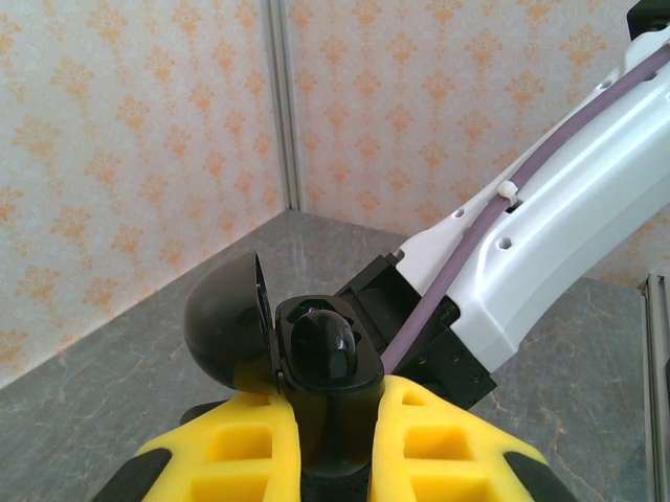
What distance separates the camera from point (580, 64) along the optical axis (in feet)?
1.977

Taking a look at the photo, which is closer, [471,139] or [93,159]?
[93,159]

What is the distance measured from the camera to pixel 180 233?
2.505 ft

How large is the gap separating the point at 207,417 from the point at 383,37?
2.591 ft

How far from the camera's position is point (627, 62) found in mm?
195

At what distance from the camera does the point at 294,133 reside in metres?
0.923

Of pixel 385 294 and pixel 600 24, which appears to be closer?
pixel 385 294

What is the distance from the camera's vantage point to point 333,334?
7.8cm

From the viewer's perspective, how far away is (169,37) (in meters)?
0.653

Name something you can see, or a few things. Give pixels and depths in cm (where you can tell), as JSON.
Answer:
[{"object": "purple cable", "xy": [462, 256]}, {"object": "black charging case", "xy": [319, 357], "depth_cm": 7.8}, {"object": "lid", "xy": [226, 329], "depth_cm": 7.1}]

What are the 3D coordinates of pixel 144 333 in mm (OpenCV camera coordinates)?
(-279, 122, 618)

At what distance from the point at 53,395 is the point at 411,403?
1.954ft

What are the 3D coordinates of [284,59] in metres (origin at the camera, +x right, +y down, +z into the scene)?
(-0.094, -0.396, 0.841)

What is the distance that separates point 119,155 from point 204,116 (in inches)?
7.12

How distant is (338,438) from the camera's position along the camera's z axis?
78mm

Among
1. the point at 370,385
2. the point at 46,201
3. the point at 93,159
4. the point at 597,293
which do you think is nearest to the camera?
the point at 370,385

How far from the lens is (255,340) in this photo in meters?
0.069

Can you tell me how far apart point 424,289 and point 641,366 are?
0.492m
